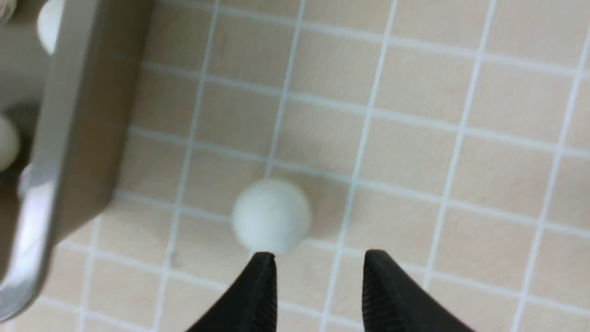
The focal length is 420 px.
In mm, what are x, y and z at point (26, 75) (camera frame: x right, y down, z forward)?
(-165, -58, 250)

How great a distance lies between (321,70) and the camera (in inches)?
8.82

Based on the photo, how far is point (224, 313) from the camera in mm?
84

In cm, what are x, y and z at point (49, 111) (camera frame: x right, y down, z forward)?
(-9.1, -2.2, 15.0)

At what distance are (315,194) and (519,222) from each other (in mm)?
104

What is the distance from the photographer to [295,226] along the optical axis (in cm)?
22.2

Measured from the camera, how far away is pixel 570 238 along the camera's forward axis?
0.21 m

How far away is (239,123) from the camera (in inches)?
9.17

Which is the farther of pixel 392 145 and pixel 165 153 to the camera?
pixel 165 153

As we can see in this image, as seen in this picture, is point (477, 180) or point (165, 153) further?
point (165, 153)

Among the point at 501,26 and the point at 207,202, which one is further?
the point at 207,202

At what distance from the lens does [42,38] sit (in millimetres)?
212

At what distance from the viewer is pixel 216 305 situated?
8.7 cm

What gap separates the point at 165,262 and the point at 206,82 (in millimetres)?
107

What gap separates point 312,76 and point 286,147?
0.04m

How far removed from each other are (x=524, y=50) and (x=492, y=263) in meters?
0.11

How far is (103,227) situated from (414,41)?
205 mm

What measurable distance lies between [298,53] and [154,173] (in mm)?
107

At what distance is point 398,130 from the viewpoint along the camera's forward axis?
0.22 meters

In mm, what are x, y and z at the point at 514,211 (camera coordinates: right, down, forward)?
(106, 19, 212)

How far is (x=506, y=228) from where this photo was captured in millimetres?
213
